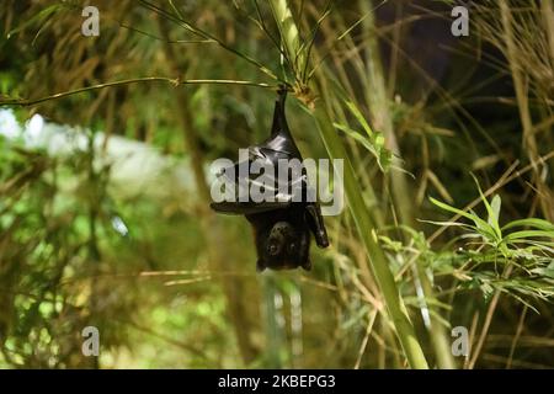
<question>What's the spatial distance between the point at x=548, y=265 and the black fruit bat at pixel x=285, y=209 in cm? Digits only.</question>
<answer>37</answer>
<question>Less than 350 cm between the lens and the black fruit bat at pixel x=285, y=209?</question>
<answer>Yes.</answer>
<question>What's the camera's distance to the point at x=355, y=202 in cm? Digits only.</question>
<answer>162</answer>
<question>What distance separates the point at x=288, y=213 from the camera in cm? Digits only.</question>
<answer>158</answer>
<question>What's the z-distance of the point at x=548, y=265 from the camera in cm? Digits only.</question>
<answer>161</answer>
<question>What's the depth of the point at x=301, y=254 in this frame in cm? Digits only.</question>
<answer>158</answer>
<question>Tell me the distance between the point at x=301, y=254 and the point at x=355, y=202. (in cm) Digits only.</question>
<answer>11</answer>
